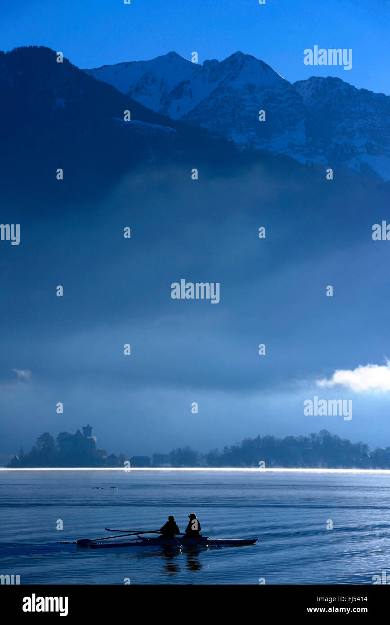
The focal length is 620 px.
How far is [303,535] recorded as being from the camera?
75250mm

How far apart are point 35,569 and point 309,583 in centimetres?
2075

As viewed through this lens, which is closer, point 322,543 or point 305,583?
point 305,583

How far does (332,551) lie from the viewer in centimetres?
6275

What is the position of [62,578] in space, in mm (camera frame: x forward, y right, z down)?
(45031, -9535, 19150)

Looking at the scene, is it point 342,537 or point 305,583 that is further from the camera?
point 342,537

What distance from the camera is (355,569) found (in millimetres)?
51406

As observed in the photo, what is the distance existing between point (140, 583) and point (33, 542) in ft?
81.6

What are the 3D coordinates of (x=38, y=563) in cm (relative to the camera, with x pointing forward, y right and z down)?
(5122, -1287, 2056)

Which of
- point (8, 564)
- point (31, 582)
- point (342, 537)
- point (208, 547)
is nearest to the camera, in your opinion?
point (31, 582)

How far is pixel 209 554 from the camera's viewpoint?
192ft

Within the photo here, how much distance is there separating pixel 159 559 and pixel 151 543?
15.4ft

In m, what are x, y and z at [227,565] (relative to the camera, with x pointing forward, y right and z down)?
(51.91, 2.69, 21.03)

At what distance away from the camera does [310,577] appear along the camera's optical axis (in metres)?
46.8

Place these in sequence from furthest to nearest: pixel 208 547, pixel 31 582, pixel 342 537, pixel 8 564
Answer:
pixel 342 537
pixel 208 547
pixel 8 564
pixel 31 582

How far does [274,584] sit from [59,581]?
15027 millimetres

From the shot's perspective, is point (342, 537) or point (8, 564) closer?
point (8, 564)

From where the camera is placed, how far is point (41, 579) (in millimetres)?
44188

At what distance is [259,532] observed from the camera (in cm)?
7644

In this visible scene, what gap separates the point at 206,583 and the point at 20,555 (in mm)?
19411

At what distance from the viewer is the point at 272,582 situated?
44500mm

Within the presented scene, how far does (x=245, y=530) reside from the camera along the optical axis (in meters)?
77.4
